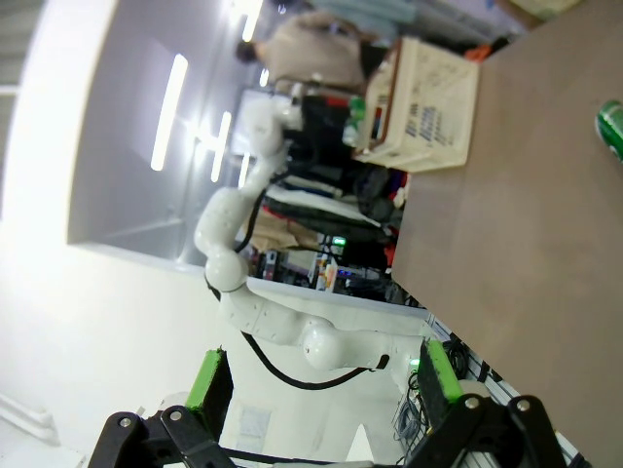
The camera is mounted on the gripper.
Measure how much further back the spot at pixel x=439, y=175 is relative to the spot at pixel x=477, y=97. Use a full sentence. The range offset of the spot at pixel x=439, y=175 beyond the spot at pixel x=477, y=97 is 16.9 cm.
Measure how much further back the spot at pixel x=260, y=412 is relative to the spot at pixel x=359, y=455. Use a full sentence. The range offset of the spot at pixel x=260, y=412 beyond the spot at pixel x=359, y=455 is 67.7 cm.
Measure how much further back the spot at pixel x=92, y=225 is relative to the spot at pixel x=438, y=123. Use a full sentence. The range offset of the spot at pixel x=92, y=225 beyond the spot at pixel x=438, y=123 is 110.4 cm.
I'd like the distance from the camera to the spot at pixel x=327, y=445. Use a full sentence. The range from the camera to the spot at pixel x=327, y=445 is 173.6 cm.
